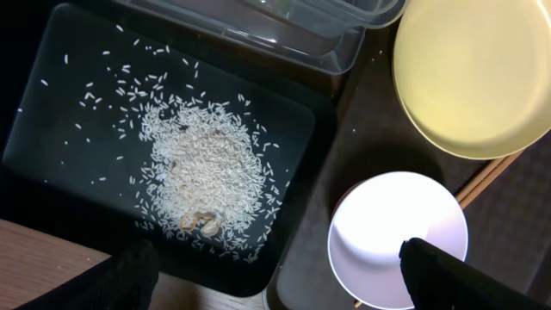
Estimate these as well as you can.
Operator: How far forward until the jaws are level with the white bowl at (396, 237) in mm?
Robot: 148 mm.
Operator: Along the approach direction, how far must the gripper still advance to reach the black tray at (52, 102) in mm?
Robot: 169 mm.
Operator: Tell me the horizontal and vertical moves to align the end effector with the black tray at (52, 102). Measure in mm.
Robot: 199 mm left / 7 mm up.
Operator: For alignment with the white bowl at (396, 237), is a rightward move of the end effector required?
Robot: Yes.
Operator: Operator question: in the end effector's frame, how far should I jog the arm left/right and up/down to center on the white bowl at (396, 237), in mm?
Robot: 121 mm right / 127 mm down.
